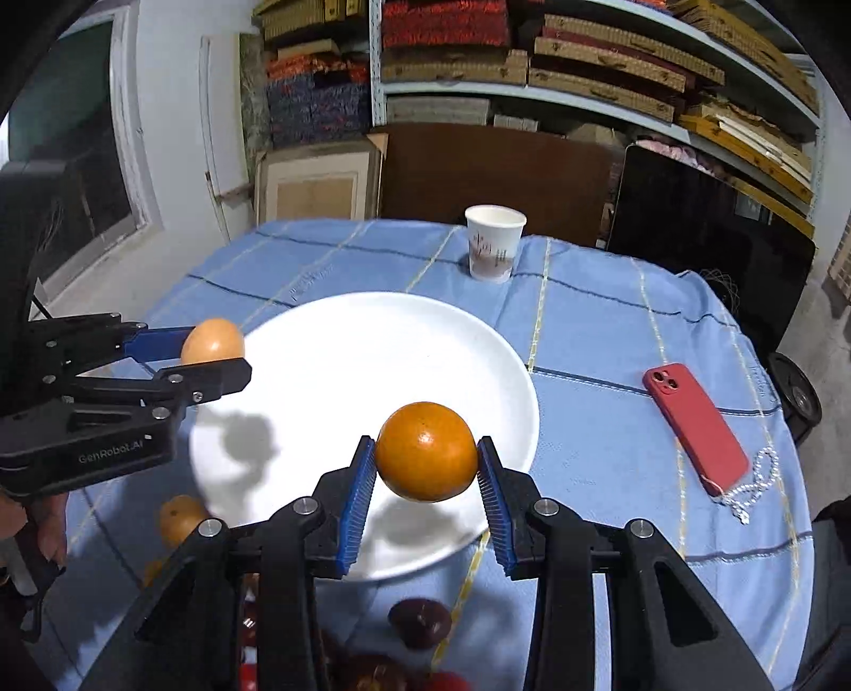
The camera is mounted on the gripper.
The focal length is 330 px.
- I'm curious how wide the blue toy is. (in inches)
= not in this picture
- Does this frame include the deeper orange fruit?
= yes
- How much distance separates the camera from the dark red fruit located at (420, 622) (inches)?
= 5.1
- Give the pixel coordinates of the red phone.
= (694, 428)
